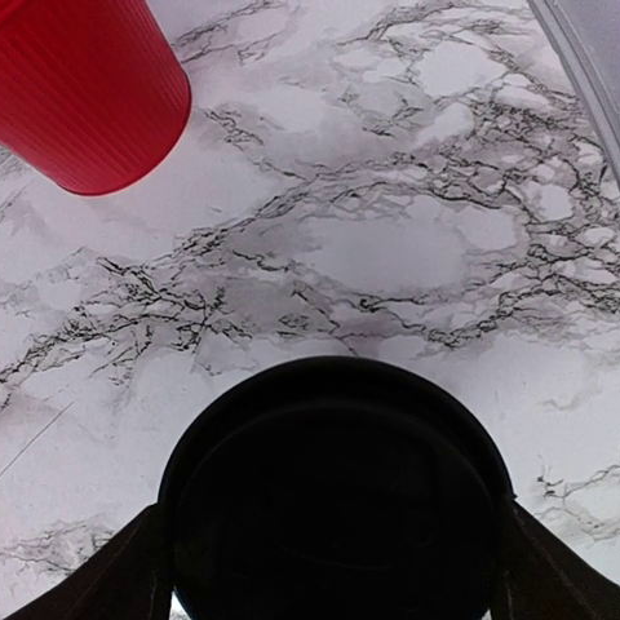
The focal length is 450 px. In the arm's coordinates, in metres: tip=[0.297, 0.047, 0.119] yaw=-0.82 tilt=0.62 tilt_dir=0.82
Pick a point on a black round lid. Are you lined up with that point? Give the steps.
Black round lid: pixel (333, 490)
Going straight down, the gripper lands at: (330, 532)
Gap right in the image ≈ 0.002 m
Gap up in the image ≈ 0.014 m
Image right, in the arm's axes = (cos(yaw), sin(yaw)) = (cos(-0.82), sin(-0.82)) = (0.682, -0.731)
Image up, in the arm's axes = (-sin(yaw), cos(yaw)) = (0.731, 0.682)
Move = gap right × image right + gap up × image up = 0.002 × (0.682, -0.731) + 0.014 × (0.731, 0.682) = (0.012, 0.008) m
Goal = tip + move = (0.297, 0.047) + (0.012, 0.008) = (0.309, 0.055) m
Distance to move = √(0.012² + 0.008²) = 0.014 m
Lined up (within 0.02 m)? 0.014 < 0.02, so yes
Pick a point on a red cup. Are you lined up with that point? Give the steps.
Red cup: pixel (75, 83)
Going straight down, the gripper lands at: (330, 532)
Gap right in the image ≈ -0.104 m
Gap up in the image ≈ 0.151 m
Image right, in the arm's axes = (cos(yaw), sin(yaw)) = (cos(-0.82), sin(-0.82)) = (0.682, -0.731)
Image up, in the arm's axes = (-sin(yaw), cos(yaw)) = (0.731, 0.682)
Move = gap right × image right + gap up × image up = -0.104 × (0.682, -0.731) + 0.151 × (0.731, 0.682) = (0.039, 0.179) m
Goal = tip + move = (0.297, 0.047) + (0.039, 0.179) = (0.336, 0.226) m
Distance to move = √(0.039² + 0.179²) = 0.183 m
Lined up (within 0.02 m)? 0.183 ≥ 0.02, so no
